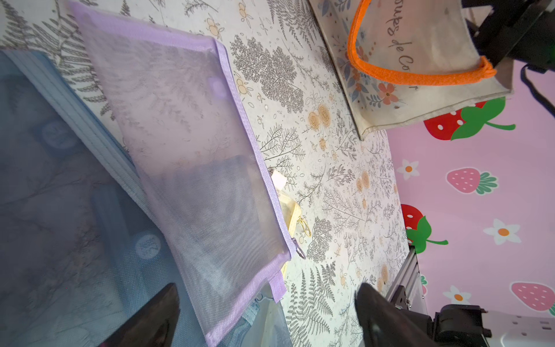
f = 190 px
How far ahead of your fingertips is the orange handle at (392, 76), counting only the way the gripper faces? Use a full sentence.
Ignoring sideways offset, the orange handle at (392, 76) is ahead of the fingertips along the approach axis by 26 cm.
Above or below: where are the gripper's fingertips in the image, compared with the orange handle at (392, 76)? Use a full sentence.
In the image, the gripper's fingertips are below the orange handle at (392, 76).
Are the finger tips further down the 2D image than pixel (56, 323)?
No.
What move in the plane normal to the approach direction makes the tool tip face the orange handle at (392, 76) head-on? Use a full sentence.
Depth aside, aligning with the orange handle at (392, 76) needs a move of 18 cm right and 9 cm up.
